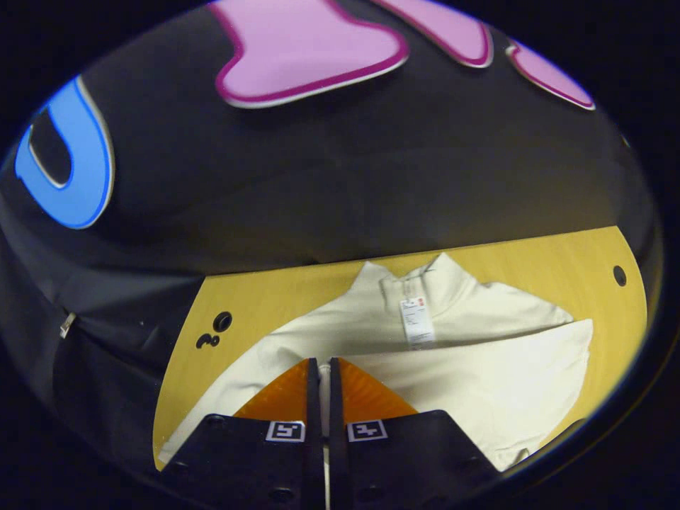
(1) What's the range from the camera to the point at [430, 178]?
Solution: 207 millimetres
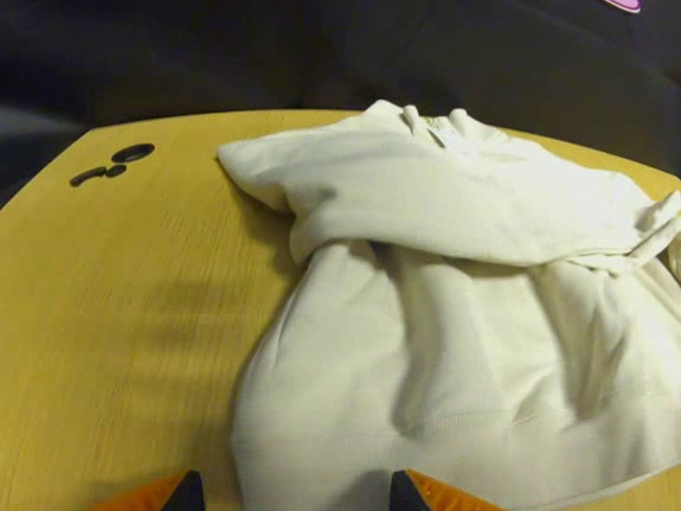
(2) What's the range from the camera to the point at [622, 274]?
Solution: 241 millimetres
